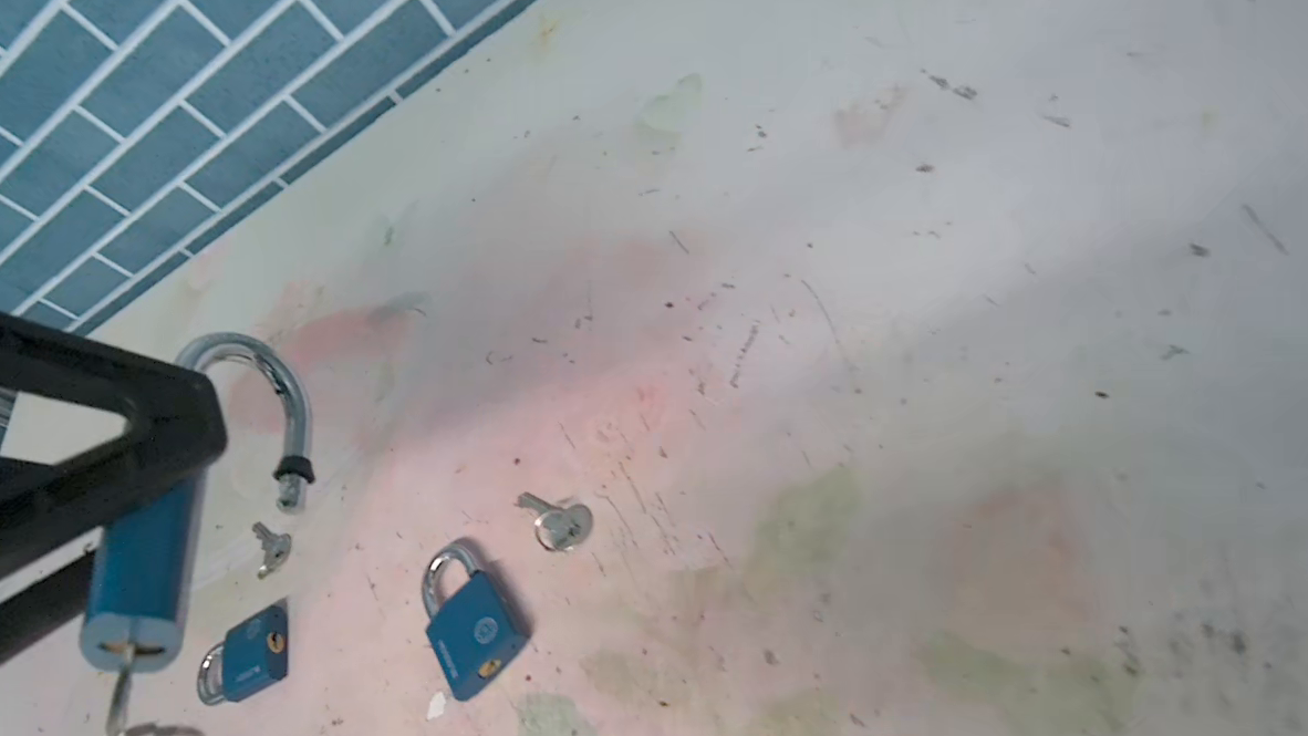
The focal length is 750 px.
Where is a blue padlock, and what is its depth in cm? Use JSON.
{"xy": [474, 633], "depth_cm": 30.7}
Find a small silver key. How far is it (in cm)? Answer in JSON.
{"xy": [562, 522], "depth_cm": 31.8}
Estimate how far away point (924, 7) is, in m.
0.311
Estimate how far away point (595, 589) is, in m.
0.298
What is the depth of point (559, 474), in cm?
33.1
